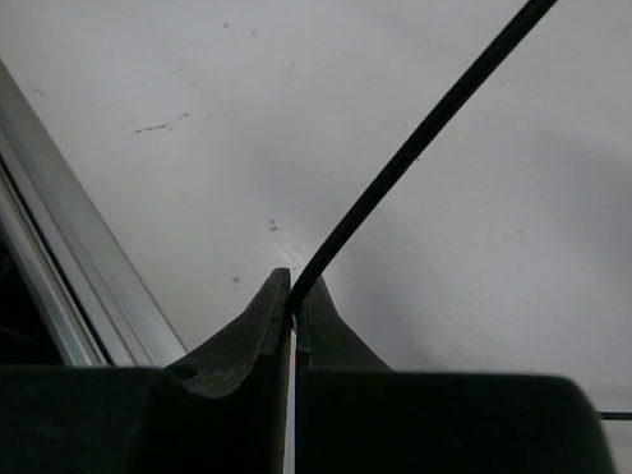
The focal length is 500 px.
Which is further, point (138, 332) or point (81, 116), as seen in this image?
point (81, 116)

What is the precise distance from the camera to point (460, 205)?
0.29 metres

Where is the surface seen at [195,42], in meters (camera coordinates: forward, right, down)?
(0.392, -0.095, -0.154)

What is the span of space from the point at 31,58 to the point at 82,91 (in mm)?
73

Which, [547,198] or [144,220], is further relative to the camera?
[144,220]

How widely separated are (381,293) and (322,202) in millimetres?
69

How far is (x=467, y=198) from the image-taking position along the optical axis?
29.6 centimetres

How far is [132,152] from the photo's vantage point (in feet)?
1.15

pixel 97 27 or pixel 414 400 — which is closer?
pixel 414 400

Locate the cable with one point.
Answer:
(446, 120)

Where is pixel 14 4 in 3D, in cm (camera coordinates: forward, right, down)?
(45.2, -28.0, -21.5)

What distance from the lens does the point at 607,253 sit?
268 millimetres

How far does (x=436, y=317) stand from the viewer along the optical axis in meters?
0.27

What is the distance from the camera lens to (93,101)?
0.38 meters

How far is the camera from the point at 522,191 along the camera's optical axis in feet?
0.96

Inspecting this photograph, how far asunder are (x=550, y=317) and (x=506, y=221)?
58 mm

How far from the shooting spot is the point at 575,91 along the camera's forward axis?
317 mm

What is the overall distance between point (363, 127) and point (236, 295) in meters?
0.14
